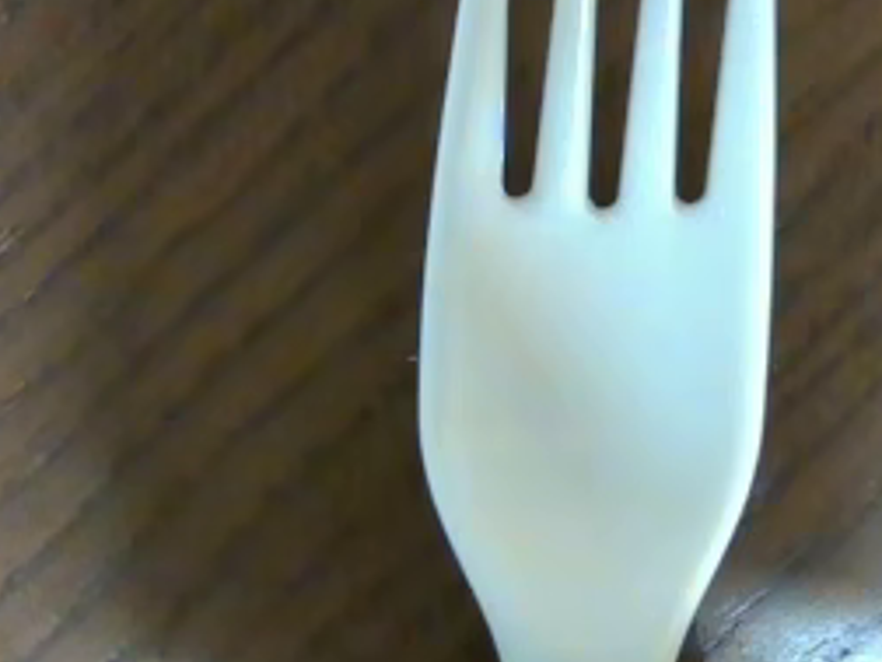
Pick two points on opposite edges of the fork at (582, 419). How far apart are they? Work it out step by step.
Actual size: about 2.5 cm
Endpoints: (422, 413), (761, 427)
Size in the image = sqrt((761 - 422)^2 + (427 - 413)^2) = 339 px
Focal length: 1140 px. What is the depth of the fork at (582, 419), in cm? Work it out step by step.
Depth = focal length * actual size / size in the image = 1140 * 2.5 / 339 = 8.4 cm
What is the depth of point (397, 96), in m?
0.084
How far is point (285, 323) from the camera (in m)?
0.088
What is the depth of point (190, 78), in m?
0.084
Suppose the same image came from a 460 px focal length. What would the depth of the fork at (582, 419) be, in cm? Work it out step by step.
Depth = focal length * actual size / size in the image = 460 * 2.5 / 339 = 3.4 cm
